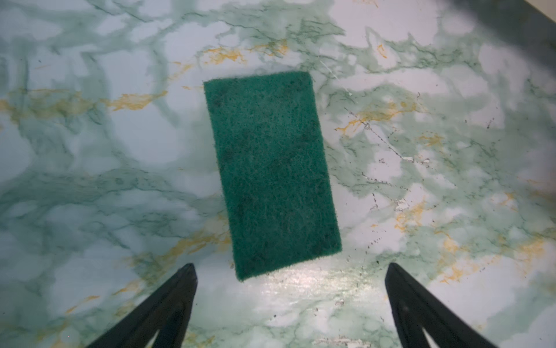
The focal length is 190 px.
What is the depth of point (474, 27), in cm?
18.0
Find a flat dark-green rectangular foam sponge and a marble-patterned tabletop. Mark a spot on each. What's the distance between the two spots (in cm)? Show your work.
Flat dark-green rectangular foam sponge: pixel (271, 175), depth ≈ 12.8 cm
Marble-patterned tabletop: pixel (315, 283), depth ≈ 14.4 cm
Gap in the image plane ≈ 8.2 cm
Depth gap = 14.4 − 12.8 = 1.6 cm
Distance = √(gap in the image plane² + depth gap²) = √(8.2² + 1.6²) = 8.4 cm
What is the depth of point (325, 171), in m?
0.13
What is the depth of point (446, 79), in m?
0.17
